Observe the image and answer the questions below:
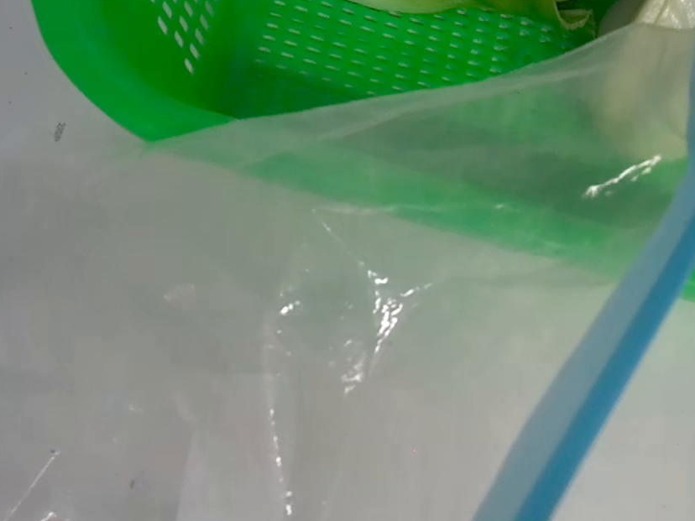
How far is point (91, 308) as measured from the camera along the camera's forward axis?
0.879ft

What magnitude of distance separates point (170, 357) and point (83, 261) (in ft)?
0.188

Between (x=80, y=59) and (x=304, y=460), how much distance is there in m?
0.165

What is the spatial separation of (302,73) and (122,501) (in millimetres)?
205

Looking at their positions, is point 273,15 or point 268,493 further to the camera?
point 273,15

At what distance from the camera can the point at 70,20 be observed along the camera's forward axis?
198mm

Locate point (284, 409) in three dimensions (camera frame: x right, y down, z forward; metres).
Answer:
(-0.028, 0.064, 0.257)

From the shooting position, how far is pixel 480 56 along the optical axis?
0.306 m

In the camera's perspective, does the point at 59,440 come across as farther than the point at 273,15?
No

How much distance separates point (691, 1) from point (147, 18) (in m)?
0.224

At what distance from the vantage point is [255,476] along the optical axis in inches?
9.78

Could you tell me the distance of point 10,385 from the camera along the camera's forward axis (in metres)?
0.257

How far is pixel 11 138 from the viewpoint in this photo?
28.9cm

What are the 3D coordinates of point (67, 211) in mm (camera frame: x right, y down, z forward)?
(-125, -19, 280)

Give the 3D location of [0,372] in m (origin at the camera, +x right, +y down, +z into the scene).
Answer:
(-0.146, 0.047, 0.259)

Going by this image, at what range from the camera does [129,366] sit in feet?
0.856

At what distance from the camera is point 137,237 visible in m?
0.277

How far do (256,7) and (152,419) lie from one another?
19.5 centimetres

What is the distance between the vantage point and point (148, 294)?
270mm

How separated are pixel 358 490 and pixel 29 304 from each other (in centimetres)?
16.4
